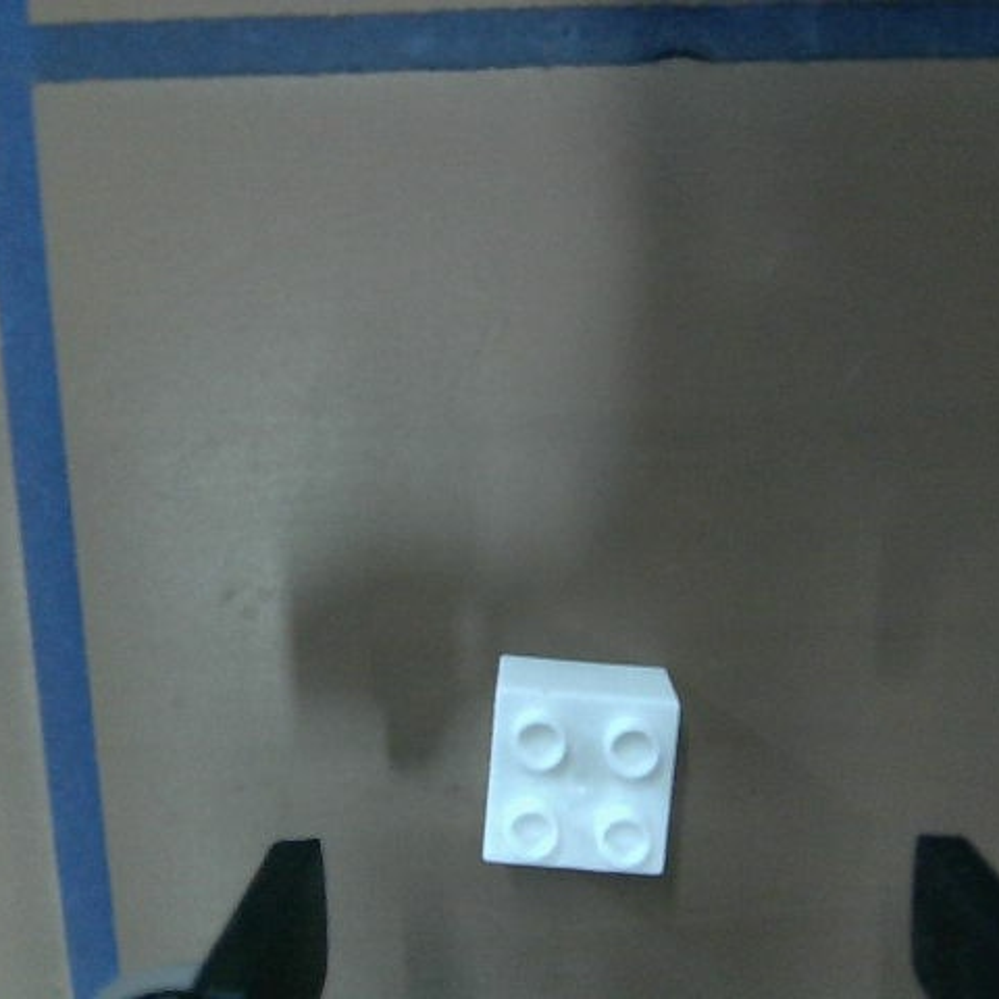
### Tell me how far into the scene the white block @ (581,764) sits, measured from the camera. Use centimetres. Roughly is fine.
17

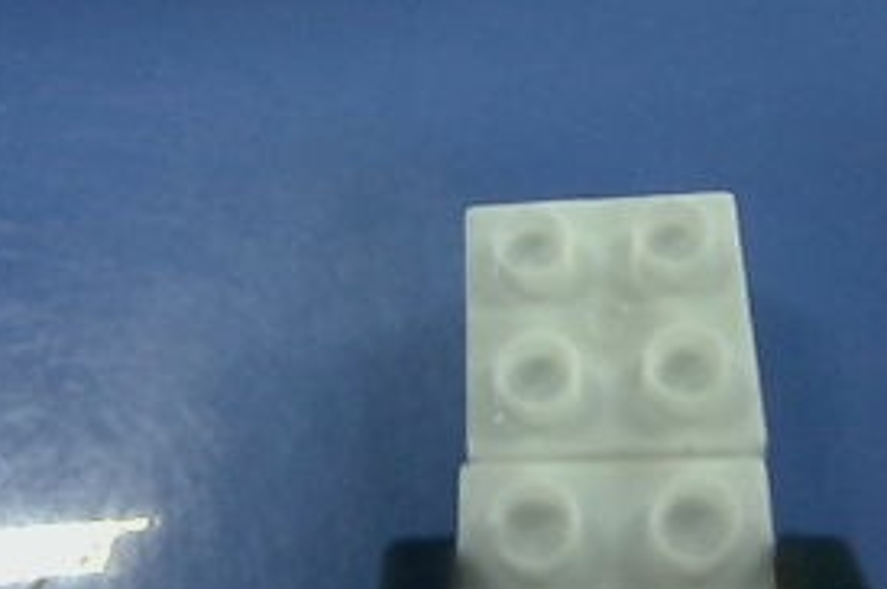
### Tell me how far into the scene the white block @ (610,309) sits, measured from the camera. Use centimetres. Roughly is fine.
17

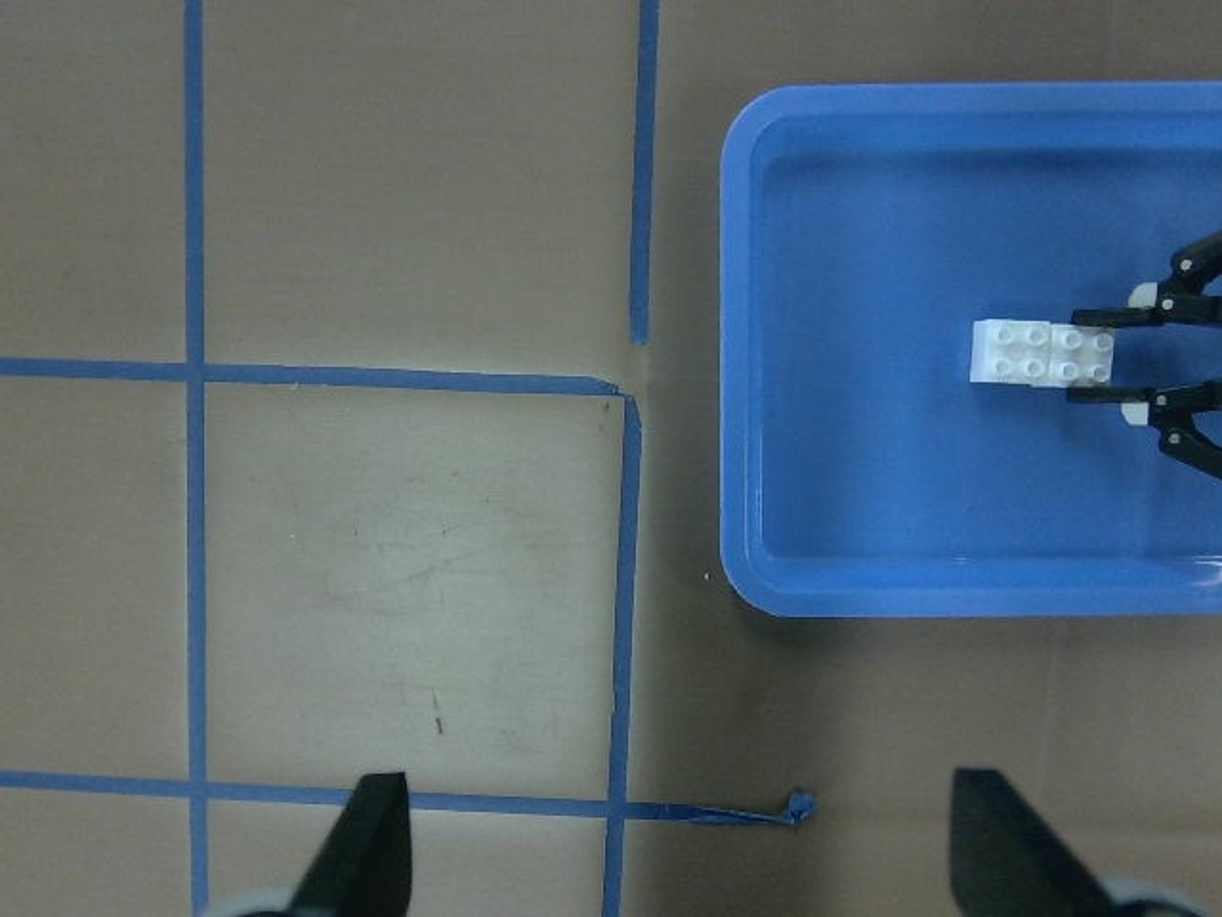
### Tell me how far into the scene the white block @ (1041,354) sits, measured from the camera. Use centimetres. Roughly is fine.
45

